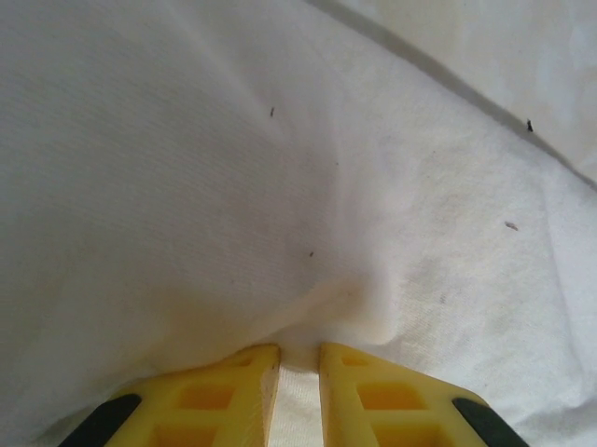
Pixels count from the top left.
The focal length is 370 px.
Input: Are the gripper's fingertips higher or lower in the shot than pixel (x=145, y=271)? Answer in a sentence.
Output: The gripper's fingertips are lower in the shot.
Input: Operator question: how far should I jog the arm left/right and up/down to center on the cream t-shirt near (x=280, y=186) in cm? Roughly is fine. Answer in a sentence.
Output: The end effector points straight at the cream t-shirt near (x=280, y=186) after shifting 0 cm left and 4 cm up.
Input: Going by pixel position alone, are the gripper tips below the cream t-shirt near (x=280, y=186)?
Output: Yes.
